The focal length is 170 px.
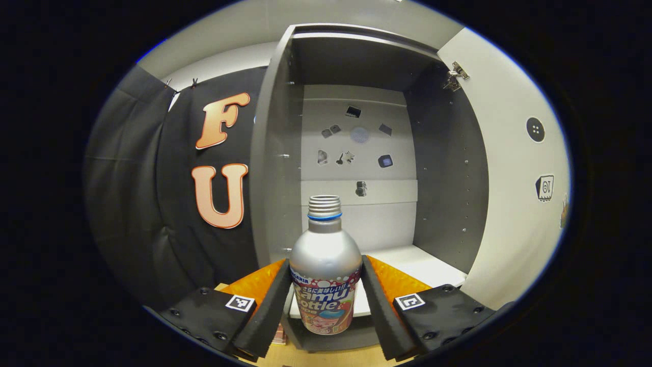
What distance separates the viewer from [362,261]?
12.9cm

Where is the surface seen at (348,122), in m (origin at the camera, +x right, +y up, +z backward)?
(0.070, 0.228, -0.474)

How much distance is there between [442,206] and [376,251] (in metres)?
0.250

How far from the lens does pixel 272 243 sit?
0.173 metres

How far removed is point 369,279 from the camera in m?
0.100

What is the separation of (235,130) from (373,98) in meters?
0.594

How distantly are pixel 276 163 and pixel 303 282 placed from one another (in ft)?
0.534

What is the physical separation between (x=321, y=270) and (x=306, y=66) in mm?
528

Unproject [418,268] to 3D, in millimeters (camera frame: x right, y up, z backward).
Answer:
(224, -225, -298)

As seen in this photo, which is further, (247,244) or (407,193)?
(247,244)

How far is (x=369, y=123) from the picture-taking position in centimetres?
47.5

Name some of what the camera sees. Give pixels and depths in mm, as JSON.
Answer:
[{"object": "silver bottle", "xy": [325, 278], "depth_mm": 101}, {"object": "open cabinet", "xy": [356, 153], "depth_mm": 473}]

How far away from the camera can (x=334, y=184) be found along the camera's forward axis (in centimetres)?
46.5

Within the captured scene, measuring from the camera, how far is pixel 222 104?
621 mm

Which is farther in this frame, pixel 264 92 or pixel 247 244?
pixel 247 244

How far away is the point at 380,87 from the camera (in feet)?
1.535

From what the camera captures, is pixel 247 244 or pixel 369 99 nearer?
pixel 369 99

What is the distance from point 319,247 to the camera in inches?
4.43
